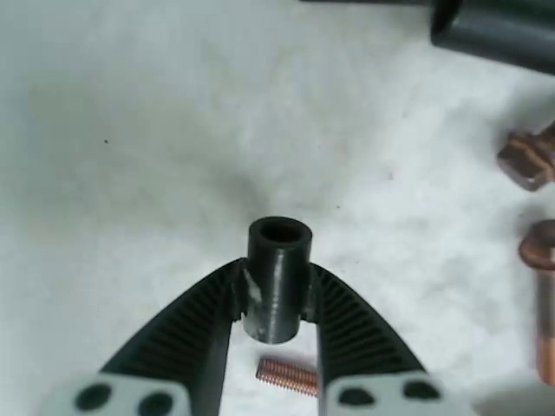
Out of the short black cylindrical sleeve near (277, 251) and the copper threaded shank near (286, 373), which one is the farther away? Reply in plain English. The copper threaded shank is further away.
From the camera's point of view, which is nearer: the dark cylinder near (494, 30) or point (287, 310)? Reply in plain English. Closer: the dark cylinder near (494, 30)
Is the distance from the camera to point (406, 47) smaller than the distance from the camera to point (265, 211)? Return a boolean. True
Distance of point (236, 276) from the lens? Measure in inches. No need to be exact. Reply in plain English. That's 5 in.
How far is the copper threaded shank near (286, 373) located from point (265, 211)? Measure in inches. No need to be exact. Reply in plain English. Around 3 in.
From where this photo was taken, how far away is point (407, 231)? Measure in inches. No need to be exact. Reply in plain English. Maybe 5 in.
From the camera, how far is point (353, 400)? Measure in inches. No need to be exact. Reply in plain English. Roughly 3 in from the viewpoint.
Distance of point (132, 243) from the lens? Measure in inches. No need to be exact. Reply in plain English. Close to 5 in.
